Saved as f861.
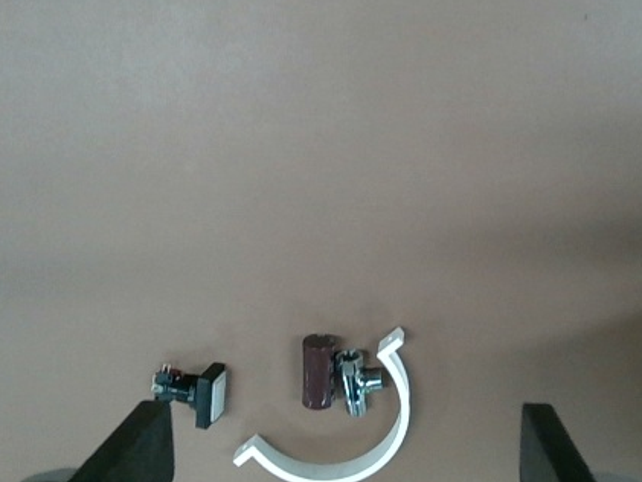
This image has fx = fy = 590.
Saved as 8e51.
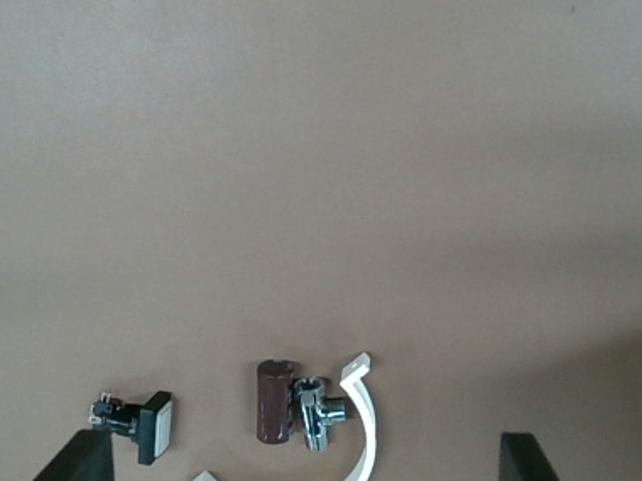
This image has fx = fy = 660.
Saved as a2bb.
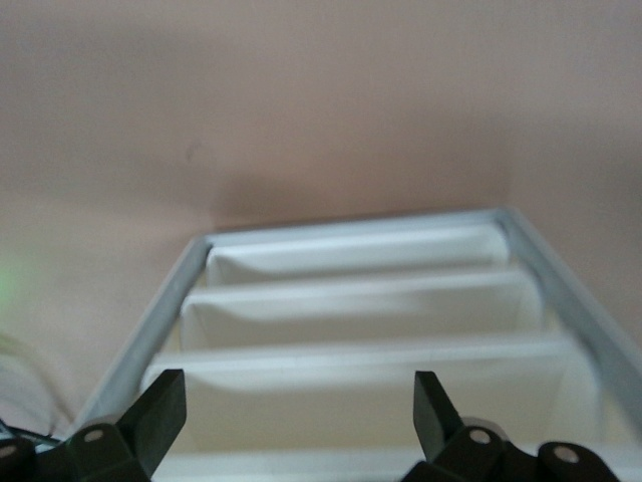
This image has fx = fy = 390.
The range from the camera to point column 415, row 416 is 149 mm.
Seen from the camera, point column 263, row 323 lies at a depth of 304 mm.
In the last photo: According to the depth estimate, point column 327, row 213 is 350 mm from the camera.
